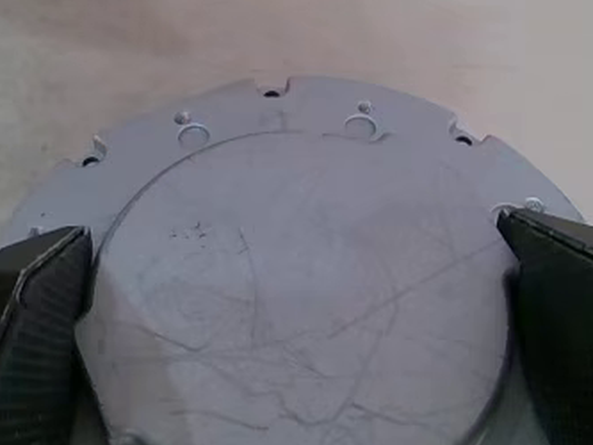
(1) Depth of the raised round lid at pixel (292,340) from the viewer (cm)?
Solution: 9
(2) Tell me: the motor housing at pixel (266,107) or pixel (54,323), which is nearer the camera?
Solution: pixel (54,323)
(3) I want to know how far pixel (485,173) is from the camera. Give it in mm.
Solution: 112
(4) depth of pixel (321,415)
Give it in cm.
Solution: 8
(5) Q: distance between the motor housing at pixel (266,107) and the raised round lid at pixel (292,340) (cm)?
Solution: 4
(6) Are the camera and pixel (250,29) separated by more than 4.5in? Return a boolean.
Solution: true
